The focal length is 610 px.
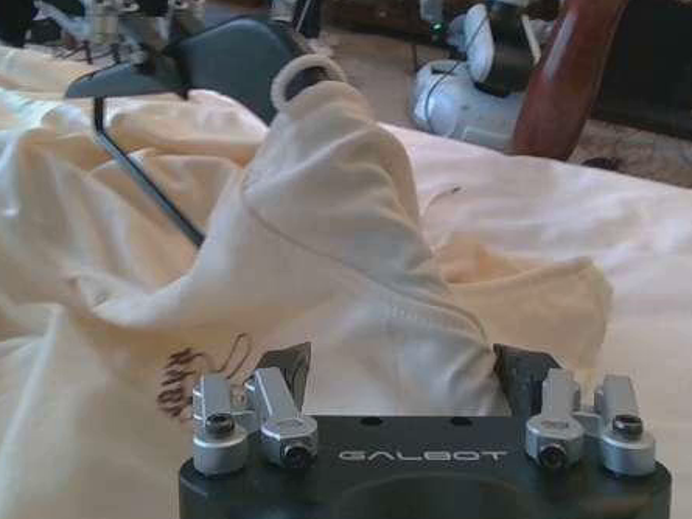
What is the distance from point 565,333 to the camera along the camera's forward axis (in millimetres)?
392

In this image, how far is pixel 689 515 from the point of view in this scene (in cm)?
33.2

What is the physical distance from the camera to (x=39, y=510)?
0.22 metres

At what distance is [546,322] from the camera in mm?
394

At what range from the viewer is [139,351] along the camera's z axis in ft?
1.04

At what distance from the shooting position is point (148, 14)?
340 millimetres

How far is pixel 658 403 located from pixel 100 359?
340 millimetres

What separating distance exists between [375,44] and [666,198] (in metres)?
3.19

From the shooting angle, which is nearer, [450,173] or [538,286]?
[538,286]

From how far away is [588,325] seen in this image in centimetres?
39.6

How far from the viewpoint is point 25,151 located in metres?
0.44

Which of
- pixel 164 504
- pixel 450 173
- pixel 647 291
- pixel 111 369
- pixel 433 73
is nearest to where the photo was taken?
pixel 164 504

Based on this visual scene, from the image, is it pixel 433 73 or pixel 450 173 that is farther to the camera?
pixel 433 73

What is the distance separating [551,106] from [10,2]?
1.71 metres

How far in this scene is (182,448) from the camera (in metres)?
0.27

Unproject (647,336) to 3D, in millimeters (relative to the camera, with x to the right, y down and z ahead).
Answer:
(230, 59, 457)

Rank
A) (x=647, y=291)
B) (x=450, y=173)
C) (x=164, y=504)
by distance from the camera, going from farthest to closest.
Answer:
(x=450, y=173) → (x=647, y=291) → (x=164, y=504)

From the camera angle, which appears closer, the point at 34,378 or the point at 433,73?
the point at 34,378

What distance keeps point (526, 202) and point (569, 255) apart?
9.4 centimetres

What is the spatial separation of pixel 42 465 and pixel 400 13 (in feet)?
12.72

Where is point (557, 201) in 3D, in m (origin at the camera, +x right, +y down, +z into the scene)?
(0.230, -0.064, 0.649)

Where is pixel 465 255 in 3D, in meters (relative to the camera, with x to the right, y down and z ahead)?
(0.088, -0.003, 0.444)

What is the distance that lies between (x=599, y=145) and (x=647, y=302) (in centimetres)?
263.9
